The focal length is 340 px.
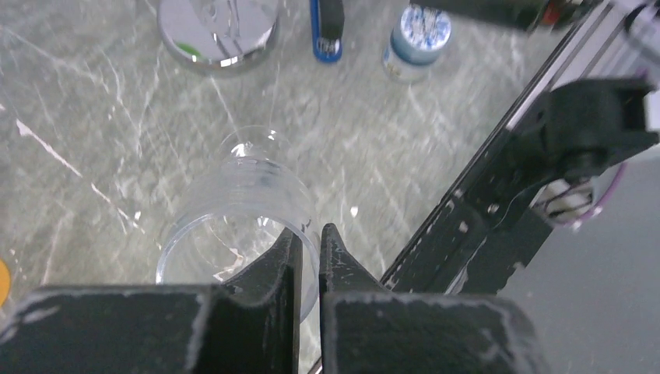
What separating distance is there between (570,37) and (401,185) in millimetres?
340

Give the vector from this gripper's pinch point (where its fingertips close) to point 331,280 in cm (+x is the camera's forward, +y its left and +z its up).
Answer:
(-6.6, -0.7, -0.5)

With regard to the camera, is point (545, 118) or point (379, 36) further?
point (379, 36)

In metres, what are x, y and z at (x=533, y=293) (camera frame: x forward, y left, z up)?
(0.399, -0.245, -0.125)

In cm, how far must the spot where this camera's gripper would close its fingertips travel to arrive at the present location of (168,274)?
6.6

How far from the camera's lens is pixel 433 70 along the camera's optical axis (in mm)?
443

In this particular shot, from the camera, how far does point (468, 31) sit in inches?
18.08

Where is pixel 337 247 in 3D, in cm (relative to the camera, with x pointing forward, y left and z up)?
(11.1, -0.3, -1.9)

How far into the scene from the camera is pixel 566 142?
1.004 ft

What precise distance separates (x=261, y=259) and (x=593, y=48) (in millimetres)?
591

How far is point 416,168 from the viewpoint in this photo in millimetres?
415

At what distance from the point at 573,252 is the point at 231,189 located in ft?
1.457

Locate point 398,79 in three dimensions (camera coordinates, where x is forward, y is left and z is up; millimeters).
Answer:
(430, -89, 141)

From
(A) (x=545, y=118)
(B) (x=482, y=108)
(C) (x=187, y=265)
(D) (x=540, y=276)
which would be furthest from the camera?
(B) (x=482, y=108)

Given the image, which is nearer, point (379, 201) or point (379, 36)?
point (379, 201)

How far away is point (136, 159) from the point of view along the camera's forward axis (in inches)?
15.05

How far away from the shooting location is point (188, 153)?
0.390 metres

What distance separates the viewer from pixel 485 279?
39.4 cm

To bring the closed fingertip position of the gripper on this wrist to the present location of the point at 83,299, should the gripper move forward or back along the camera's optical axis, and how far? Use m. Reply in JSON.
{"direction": "back", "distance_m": 0.116}

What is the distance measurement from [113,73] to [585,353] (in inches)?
25.68

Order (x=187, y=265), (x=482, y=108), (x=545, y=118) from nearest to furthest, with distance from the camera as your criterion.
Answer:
(x=187, y=265)
(x=545, y=118)
(x=482, y=108)

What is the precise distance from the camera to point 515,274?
40.0 cm

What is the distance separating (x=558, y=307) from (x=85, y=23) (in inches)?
26.29

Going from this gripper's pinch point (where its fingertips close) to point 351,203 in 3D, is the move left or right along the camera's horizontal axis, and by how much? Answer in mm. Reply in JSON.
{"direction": "right", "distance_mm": 32}

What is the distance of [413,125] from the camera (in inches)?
16.74

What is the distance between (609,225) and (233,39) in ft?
1.726
